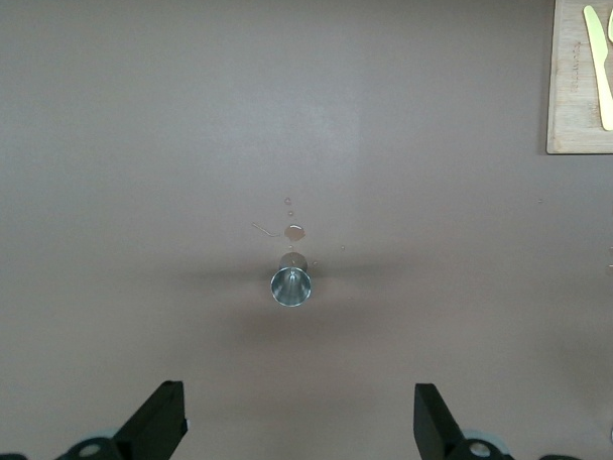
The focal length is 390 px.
Query: Left/right offset of the silver jigger at (289, 282) with respect to the end effector, in meters?
Result: 0.04 left
Query: Is the silver jigger at (289, 282) still farther away than 0.2 m along the line the tool tip is pointing? Reply YES or NO.
Result: YES.
